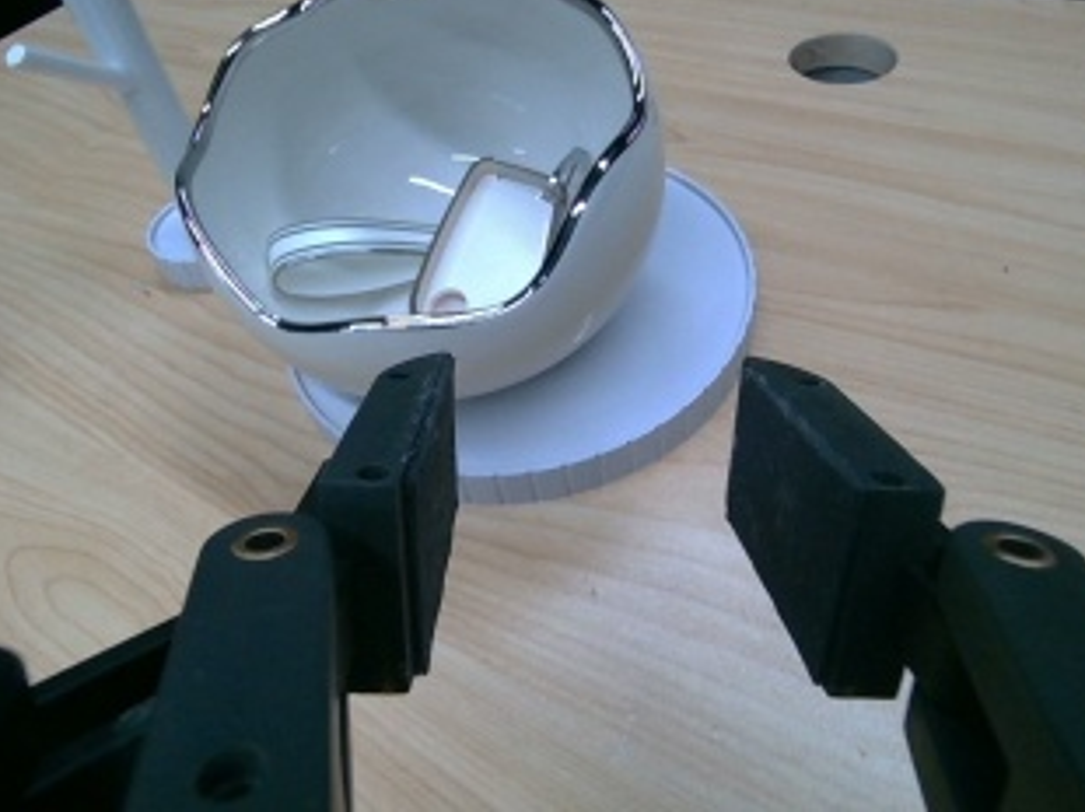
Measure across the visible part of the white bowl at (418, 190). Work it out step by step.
Real span ≈ 13.1 cm
Edges: (180, 183), (663, 183)
Apparent span = 663 - 180 = 483 px
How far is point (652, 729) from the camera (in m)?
0.184
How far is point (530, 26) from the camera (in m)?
0.228
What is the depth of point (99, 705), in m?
0.065
